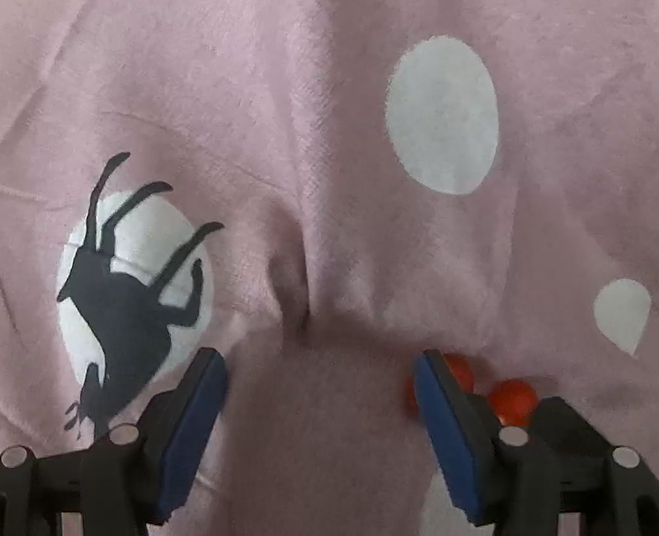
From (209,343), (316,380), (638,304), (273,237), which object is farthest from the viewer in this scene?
(638,304)

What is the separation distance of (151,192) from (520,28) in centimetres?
17.0

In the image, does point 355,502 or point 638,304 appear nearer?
point 355,502

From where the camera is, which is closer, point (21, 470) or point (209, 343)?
point (21, 470)

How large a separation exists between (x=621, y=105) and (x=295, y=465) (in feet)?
0.714

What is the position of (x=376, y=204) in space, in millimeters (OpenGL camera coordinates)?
(17, 22, -140)

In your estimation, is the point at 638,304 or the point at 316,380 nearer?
the point at 316,380

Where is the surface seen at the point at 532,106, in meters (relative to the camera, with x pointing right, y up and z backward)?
(0.100, 0.078, -0.167)

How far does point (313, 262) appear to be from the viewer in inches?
5.10

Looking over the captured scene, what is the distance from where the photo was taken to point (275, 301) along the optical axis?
0.130 meters

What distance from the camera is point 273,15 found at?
0.118 meters

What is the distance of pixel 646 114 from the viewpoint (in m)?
0.141

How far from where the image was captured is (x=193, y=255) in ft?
0.408

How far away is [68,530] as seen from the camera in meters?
0.094

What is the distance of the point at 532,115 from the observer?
17.0cm

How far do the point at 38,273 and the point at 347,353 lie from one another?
127mm

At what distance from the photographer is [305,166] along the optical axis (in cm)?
12.1

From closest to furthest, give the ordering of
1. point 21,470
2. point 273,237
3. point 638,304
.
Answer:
point 21,470 < point 273,237 < point 638,304

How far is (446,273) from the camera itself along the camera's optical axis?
154mm

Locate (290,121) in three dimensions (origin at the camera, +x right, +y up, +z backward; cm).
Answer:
(-1.3, 4.7, -12.4)

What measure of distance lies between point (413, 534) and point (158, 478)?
0.121 m

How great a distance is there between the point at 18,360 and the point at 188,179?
9.5 centimetres

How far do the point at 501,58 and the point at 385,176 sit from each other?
0.088 m
